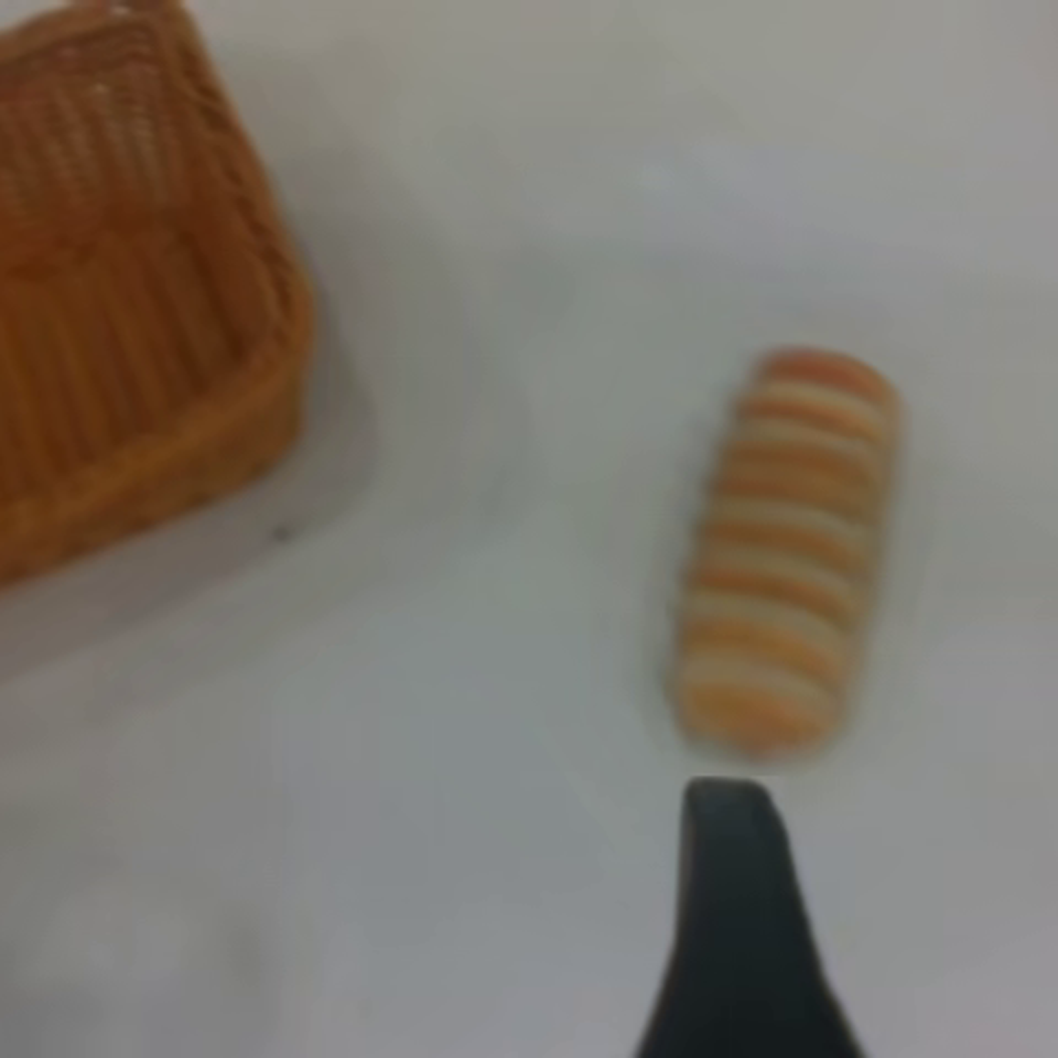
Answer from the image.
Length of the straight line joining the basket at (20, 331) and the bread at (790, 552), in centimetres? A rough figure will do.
32 centimetres
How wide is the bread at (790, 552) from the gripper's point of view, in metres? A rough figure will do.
0.06 metres
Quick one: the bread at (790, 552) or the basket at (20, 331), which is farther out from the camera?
the basket
